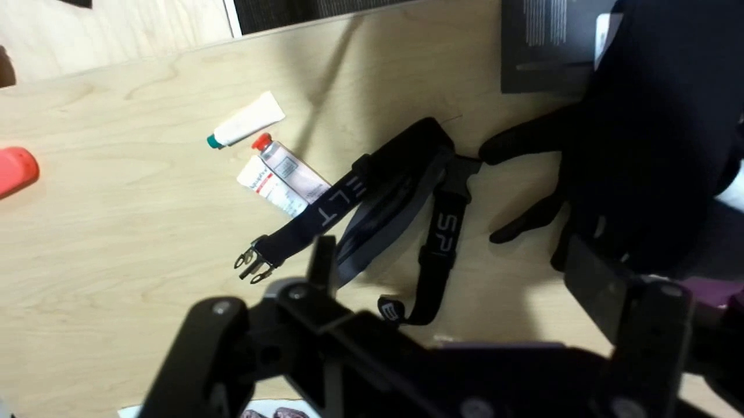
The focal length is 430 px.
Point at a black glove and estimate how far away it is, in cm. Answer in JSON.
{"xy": [627, 139], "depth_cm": 28.6}
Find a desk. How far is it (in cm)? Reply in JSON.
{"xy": [116, 250], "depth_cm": 43.5}
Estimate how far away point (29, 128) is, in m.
0.389
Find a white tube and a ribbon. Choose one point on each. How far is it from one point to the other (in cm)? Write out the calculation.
White tube: pixel (250, 120), depth ≈ 35.3 cm
Ribbon: pixel (389, 211), depth ≈ 36.1 cm
Gap in the image plane ≈ 13.7 cm
Depth gap = 36.1 − 35.3 = 0.8 cm
Straight-line distance = √(gap in the image plane² + depth gap²) = √(13.7² + 0.8²) = 13.7 cm
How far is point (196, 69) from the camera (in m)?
0.348
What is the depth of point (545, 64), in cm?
29.9
